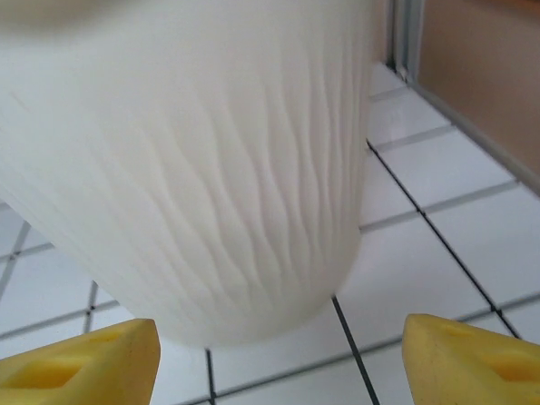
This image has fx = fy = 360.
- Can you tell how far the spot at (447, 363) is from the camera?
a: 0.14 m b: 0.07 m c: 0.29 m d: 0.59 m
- b: 0.07 m
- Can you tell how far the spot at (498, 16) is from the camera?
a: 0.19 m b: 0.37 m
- b: 0.37 m
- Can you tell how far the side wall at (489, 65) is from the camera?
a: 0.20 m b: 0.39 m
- b: 0.39 m
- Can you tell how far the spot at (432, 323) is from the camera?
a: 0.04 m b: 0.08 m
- b: 0.08 m
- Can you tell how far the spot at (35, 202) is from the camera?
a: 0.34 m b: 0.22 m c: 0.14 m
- c: 0.14 m
